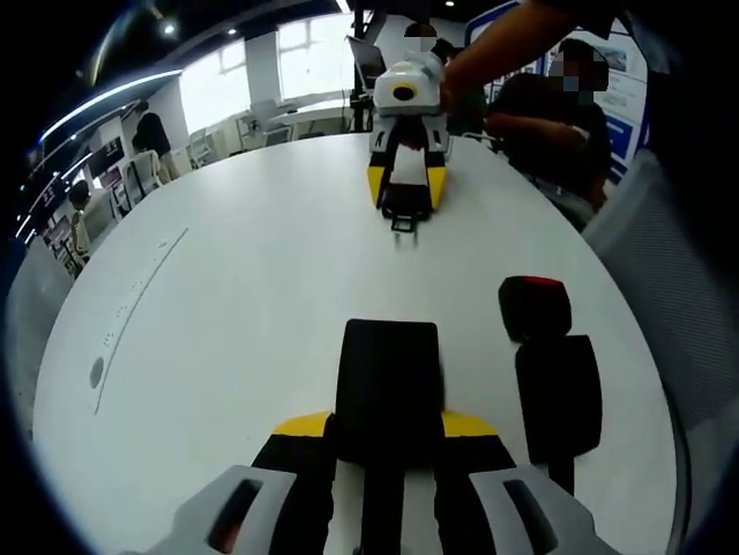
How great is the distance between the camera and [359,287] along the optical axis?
0.19m

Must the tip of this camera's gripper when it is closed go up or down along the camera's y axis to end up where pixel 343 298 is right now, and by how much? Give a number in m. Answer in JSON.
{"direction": "up", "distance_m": 0.056}

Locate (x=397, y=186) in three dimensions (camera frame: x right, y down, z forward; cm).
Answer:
(1.9, -11.9, 24.8)

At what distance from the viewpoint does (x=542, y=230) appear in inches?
9.62

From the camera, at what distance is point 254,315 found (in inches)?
6.82

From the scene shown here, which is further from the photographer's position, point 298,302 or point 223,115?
point 223,115

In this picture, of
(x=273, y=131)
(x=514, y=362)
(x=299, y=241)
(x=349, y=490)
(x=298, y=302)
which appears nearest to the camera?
(x=349, y=490)

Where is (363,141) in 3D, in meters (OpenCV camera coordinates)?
(-0.041, -0.361, 0.491)

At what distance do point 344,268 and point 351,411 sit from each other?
130 millimetres

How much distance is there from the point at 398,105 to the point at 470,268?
20.5 centimetres

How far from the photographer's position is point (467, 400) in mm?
129

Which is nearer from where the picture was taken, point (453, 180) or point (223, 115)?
point (453, 180)

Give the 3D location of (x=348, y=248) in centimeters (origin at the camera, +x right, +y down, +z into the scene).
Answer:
(-3.0, -4.4, 22.1)

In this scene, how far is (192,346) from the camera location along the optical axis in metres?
0.15

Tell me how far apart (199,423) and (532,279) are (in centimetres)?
25.6

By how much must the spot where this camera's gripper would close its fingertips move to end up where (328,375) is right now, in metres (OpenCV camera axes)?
(-0.036, -0.009, 0.027)

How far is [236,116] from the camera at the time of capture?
2901mm

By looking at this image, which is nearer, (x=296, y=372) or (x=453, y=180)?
(x=296, y=372)

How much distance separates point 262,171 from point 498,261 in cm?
44.9

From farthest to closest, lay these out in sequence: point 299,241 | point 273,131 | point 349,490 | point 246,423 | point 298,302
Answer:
1. point 273,131
2. point 299,241
3. point 298,302
4. point 246,423
5. point 349,490

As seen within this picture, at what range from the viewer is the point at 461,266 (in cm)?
20.2

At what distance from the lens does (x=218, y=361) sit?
0.479 feet

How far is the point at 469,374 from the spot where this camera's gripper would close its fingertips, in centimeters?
5.8

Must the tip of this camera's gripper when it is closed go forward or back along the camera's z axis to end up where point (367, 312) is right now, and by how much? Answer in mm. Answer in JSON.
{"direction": "forward", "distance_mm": 57}

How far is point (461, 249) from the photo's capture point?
217mm

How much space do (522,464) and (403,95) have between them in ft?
1.12

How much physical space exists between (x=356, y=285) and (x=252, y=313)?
0.286 ft
